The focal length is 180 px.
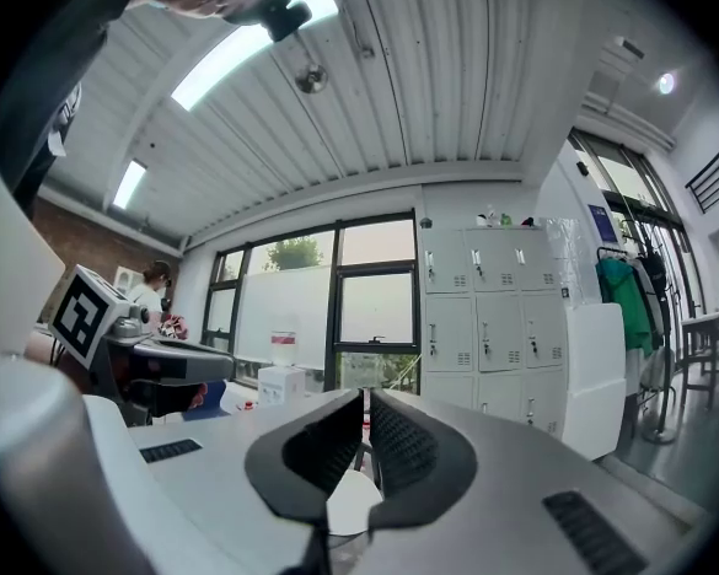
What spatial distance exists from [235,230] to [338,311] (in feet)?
7.752

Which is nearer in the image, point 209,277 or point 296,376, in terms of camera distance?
point 296,376

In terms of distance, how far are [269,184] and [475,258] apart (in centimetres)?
254.9

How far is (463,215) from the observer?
1706mm

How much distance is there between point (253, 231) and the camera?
8.929ft

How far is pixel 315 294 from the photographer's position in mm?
2300

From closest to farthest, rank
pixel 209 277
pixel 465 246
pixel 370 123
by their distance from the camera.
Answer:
pixel 465 246 < pixel 370 123 < pixel 209 277

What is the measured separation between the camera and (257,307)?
2.577 meters

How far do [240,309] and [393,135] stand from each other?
3114 mm

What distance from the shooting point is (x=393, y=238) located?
7.263 feet

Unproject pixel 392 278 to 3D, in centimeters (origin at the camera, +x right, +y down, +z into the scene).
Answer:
(36.6, -10.3, 203.4)

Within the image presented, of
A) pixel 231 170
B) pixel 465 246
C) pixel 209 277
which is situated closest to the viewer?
pixel 465 246

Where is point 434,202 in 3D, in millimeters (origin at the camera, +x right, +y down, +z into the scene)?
(806, -936, 1851)

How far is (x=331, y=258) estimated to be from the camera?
2.406m

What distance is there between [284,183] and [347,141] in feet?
3.317

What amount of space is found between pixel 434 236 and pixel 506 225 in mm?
534

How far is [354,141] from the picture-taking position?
65.67 inches

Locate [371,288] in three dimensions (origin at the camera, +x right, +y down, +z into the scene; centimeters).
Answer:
(13.8, 0.7, 208.3)

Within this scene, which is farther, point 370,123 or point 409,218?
point 409,218

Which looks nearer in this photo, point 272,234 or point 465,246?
point 465,246

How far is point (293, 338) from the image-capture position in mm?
1572

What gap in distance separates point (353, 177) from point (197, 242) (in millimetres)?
3338

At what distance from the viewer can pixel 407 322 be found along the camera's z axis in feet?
6.106
